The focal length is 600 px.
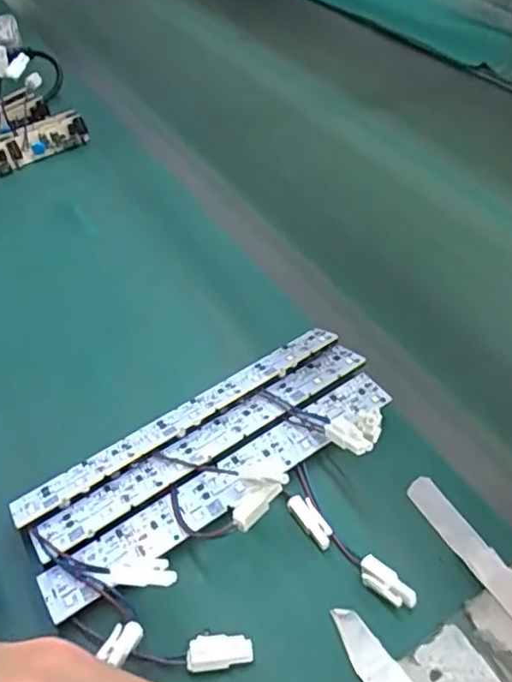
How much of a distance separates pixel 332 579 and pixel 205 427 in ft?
0.314

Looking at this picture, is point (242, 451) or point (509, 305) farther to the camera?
point (509, 305)

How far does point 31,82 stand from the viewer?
0.514 metres

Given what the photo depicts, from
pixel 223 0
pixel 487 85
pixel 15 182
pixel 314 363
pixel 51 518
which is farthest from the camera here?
pixel 223 0

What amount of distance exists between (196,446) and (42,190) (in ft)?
0.980

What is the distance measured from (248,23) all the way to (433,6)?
0.273m

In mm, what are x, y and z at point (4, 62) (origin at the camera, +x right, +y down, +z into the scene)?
(-216, -238, 494)

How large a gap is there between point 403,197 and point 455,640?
0.335 meters

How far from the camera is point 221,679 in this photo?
258 millimetres

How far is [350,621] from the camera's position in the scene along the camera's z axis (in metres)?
0.269

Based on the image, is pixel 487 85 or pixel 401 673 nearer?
pixel 401 673

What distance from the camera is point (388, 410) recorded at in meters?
0.340

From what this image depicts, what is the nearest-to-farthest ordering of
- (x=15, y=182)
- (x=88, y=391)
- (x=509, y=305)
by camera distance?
(x=509, y=305)
(x=15, y=182)
(x=88, y=391)

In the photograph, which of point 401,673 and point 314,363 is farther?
point 314,363

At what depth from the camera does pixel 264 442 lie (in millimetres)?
316

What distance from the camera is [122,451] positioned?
30.9 cm

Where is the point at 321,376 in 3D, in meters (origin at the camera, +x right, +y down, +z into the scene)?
(0.037, 0.019, 0.342)

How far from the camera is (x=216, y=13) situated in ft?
2.582

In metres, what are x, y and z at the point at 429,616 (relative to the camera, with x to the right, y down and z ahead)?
(0.074, 0.117, 0.270)

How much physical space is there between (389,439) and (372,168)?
0.858 ft

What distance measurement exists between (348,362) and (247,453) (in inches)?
3.19

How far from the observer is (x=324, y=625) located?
0.881ft

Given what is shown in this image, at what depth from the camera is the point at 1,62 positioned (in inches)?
19.36
